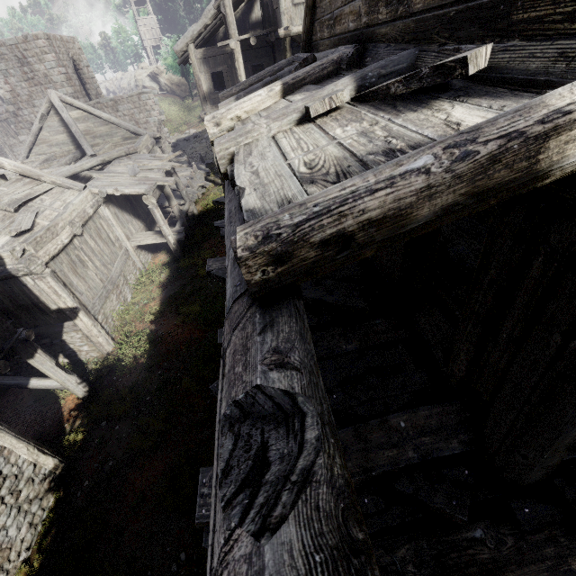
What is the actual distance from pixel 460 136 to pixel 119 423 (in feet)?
32.7

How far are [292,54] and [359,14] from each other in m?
12.8

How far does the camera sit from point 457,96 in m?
2.12

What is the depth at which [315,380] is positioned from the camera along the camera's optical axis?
128 cm

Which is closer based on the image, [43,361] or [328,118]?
[328,118]

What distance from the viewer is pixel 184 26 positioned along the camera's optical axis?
75.5 metres

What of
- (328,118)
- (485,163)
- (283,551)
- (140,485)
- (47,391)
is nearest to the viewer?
(283,551)

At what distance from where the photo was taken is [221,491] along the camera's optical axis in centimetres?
102

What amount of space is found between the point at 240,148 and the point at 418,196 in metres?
2.28

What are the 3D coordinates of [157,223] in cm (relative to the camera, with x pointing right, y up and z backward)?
(-614, 304, -1360)

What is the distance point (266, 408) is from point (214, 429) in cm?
633

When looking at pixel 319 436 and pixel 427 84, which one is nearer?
pixel 319 436

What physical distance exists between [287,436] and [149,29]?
72.6 meters

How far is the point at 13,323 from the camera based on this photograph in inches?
311

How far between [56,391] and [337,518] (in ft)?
42.4

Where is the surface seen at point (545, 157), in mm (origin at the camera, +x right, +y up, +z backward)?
(1202, 611, -1343)

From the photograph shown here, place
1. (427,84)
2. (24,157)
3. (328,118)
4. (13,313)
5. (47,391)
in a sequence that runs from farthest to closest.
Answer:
(24,157)
(47,391)
(13,313)
(328,118)
(427,84)

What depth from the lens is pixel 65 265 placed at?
10.2 metres

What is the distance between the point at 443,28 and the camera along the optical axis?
2666 mm

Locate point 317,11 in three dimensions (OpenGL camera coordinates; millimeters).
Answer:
(632, 5983, -6227)

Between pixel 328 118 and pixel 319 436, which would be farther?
pixel 328 118

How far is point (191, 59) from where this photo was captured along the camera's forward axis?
16.1m

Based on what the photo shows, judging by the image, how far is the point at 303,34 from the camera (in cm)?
718
